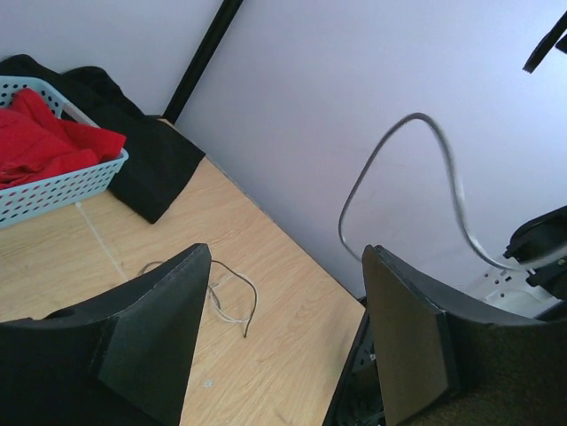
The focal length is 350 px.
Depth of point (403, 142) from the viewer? 77.1 centimeters
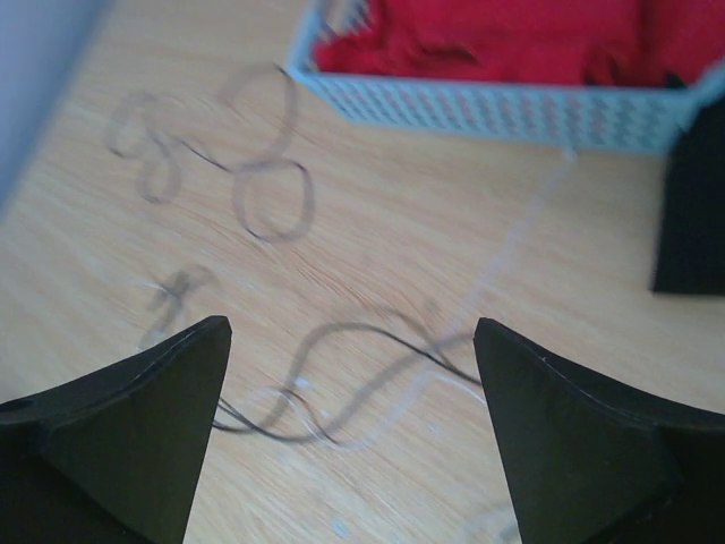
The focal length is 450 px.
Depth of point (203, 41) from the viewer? 55.2 centimeters
